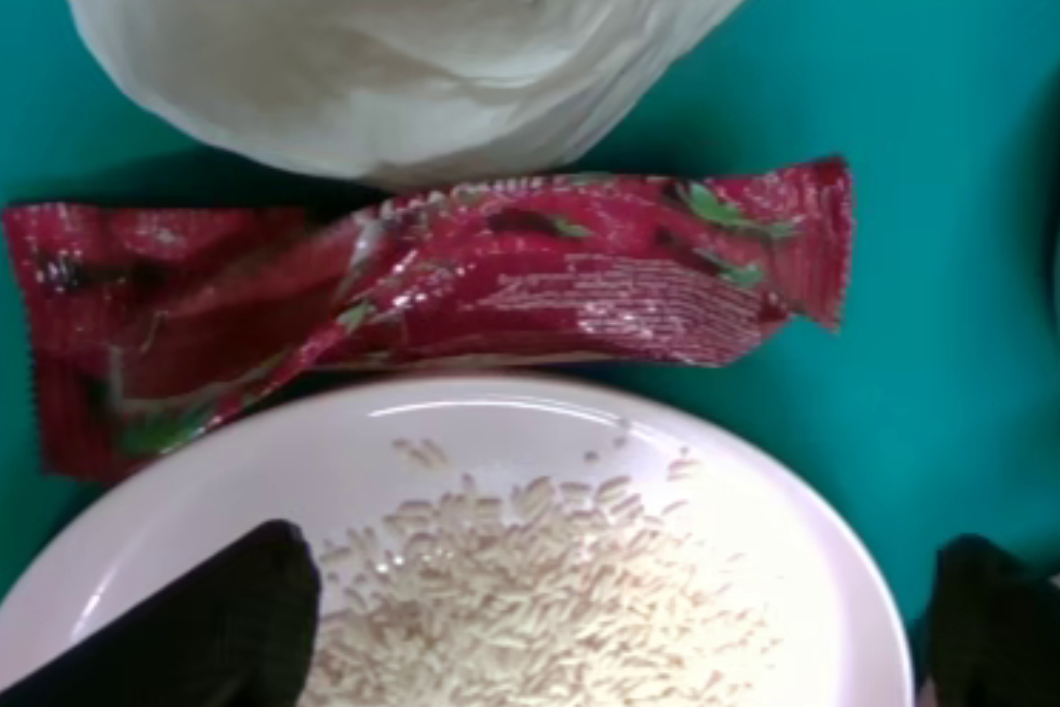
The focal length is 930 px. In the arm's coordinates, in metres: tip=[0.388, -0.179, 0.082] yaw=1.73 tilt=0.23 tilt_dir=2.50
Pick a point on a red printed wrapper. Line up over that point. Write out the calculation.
Red printed wrapper: at (557, 269)
Going straight down, the gripper lands at: (558, 328)
Error right in the image ~ 0.000 m
Error up in the image ~ 0.011 m
Image right, in the arm's axes = (cos(yaw), sin(yaw)) = (cos(1.73), sin(1.73)) = (-0.159, 0.987)
Image up, in the arm's axes = (-sin(yaw), cos(yaw)) = (-0.987, -0.159)
Move = error right * image right + error up * image up = 0.000 * (-0.159, 0.987) + 0.011 * (-0.987, -0.159) = (-0.011, -0.002) m
Target = tip + move = (0.388, -0.179) + (-0.011, -0.002) = (0.377, -0.181) m
Length of the move = sqrt((-0.011)**2 + (-0.002)**2) = 0.011 m
Lined up before the move (within 0.02 m)? 0.011 < 0.02, so yes
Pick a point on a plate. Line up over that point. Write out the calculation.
Plate: at (303, 466)
Going straight down, the gripper lands at: (558, 328)
Error right in the image ~ -0.046 m
Error up in the image ~ -0.029 m
Image right, in the arm's axes = (cos(yaw), sin(yaw)) = (cos(1.73), sin(1.73)) = (-0.159, 0.987)
Image up, in the arm's axes = (-sin(yaw), cos(yaw)) = (-0.987, -0.159)
Move = error right * image right + error up * image up = -0.046 * (-0.159, 0.987) + (-0.029) * (-0.987, -0.159) = (0.036, -0.041) m
Target = tip + move = (0.388, -0.179) + (0.036, -0.041) = (0.424, -0.220) m
Length of the move = sqrt(0.036**2 + (-0.041)**2) = 0.055 m
Lined up before the move (within 0.02 m)? 0.055 >= 0.02, so no
